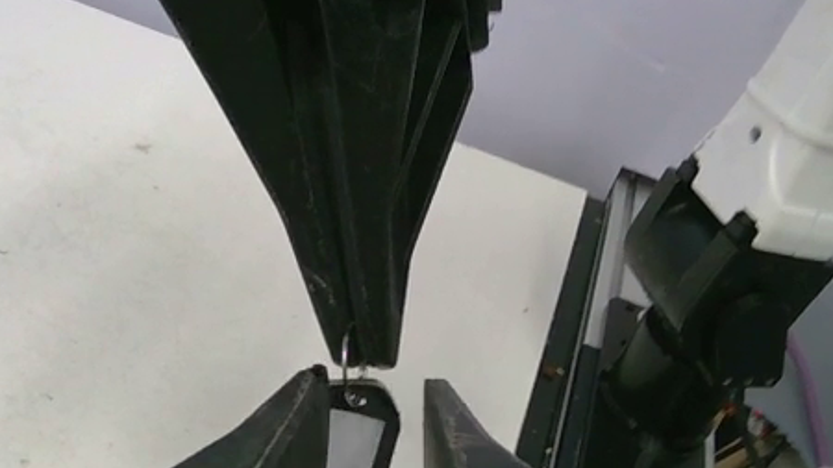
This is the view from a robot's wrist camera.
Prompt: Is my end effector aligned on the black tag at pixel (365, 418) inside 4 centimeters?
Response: Yes

